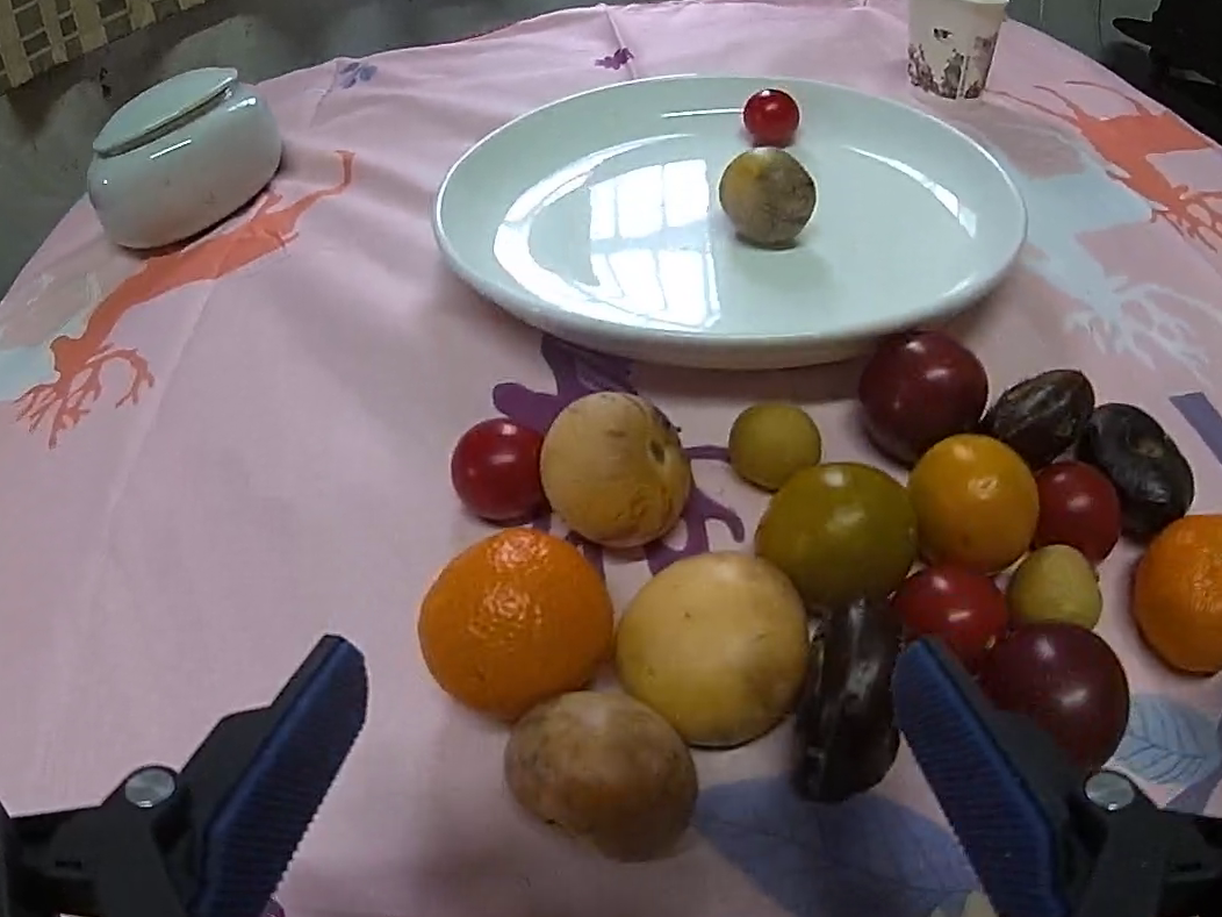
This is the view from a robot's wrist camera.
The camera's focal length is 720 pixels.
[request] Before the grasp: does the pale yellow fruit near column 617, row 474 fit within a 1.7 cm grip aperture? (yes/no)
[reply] No.
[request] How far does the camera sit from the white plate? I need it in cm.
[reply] 31.7 cm.
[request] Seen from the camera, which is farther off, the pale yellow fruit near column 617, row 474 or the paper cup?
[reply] The paper cup.
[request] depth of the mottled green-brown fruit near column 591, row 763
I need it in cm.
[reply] 12.5 cm.
